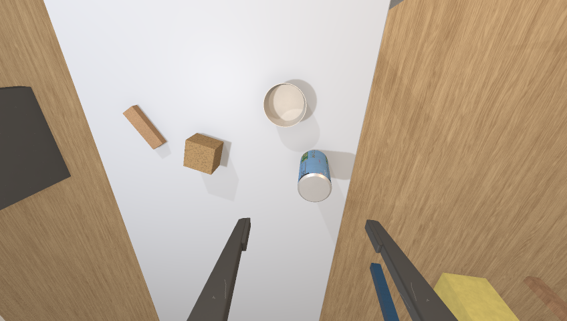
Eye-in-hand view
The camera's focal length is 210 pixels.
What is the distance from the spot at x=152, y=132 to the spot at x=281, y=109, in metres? 0.32
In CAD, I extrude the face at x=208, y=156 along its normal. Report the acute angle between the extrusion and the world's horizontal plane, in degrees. 90
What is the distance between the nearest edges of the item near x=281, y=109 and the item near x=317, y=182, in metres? 0.08
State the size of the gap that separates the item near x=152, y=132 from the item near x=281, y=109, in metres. 0.28
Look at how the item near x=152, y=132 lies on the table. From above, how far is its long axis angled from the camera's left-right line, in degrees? 60
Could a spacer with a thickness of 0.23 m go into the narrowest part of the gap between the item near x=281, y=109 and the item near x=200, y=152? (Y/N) N
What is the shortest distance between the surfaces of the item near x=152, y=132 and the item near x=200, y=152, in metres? 0.07
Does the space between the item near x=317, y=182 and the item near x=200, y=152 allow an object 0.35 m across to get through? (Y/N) N
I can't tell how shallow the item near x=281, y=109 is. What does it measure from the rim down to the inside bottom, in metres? 0.03
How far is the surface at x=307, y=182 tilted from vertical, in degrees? 89
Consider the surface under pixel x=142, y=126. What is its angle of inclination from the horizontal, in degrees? 1
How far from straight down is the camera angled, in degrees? 26
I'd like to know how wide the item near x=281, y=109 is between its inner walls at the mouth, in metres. 0.09
